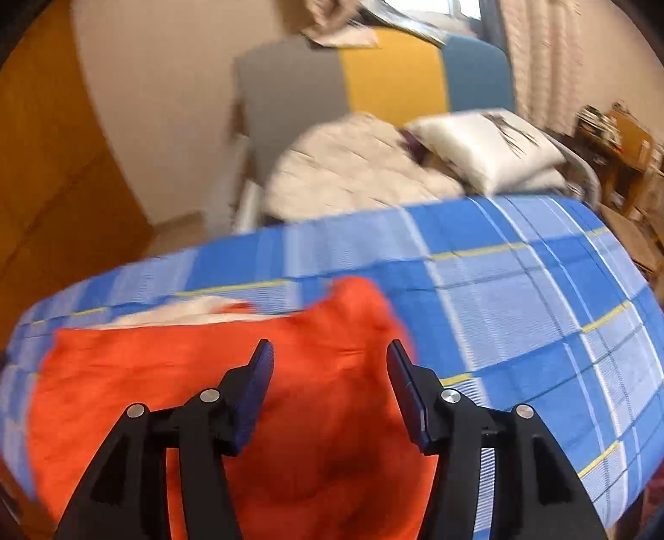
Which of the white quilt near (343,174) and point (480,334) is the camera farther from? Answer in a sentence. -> Ranking the white quilt near (343,174) and point (480,334) by depth, the farther comes out as the white quilt near (343,174).
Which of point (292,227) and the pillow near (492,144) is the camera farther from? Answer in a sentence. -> Ranking point (292,227) and the pillow near (492,144) by depth, the farther comes out as the pillow near (492,144).
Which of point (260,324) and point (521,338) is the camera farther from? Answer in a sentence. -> Ranking point (260,324) and point (521,338) by depth, the farther comes out as point (521,338).
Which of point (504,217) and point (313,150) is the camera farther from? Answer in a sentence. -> Ranking point (504,217) and point (313,150) by depth, the farther comes out as point (313,150).
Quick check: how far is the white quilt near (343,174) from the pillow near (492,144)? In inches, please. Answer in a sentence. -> The direct distance between the white quilt near (343,174) and the pillow near (492,144) works out to 17.9 inches.
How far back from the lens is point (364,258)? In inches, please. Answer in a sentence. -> Looking through the camera, point (364,258) is about 13.5 inches away.
